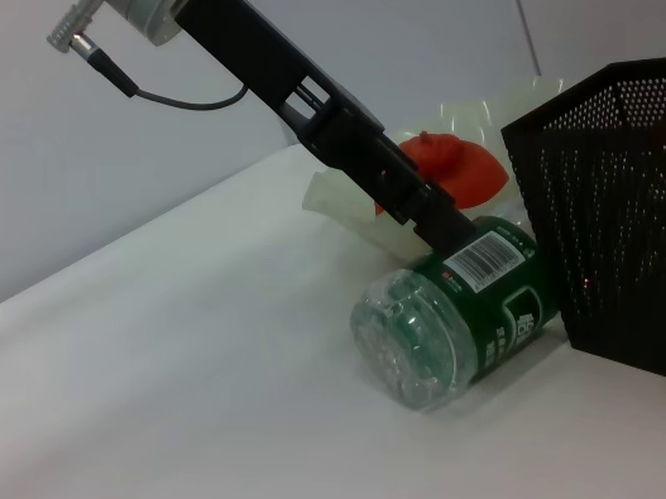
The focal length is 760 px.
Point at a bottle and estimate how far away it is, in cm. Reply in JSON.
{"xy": [453, 317], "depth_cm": 32.4}
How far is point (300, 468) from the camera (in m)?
0.350
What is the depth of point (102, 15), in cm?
84.7
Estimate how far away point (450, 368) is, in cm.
32.8
